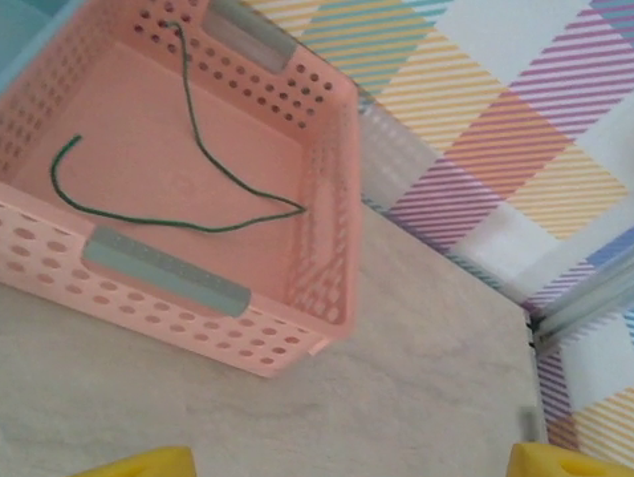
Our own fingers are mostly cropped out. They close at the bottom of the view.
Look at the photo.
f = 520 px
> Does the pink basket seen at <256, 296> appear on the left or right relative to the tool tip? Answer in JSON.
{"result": "left"}
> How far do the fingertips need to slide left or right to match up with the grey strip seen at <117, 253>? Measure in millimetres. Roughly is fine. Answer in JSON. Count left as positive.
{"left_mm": 104}
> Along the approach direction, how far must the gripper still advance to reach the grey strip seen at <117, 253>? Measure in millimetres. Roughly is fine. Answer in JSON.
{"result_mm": 147}
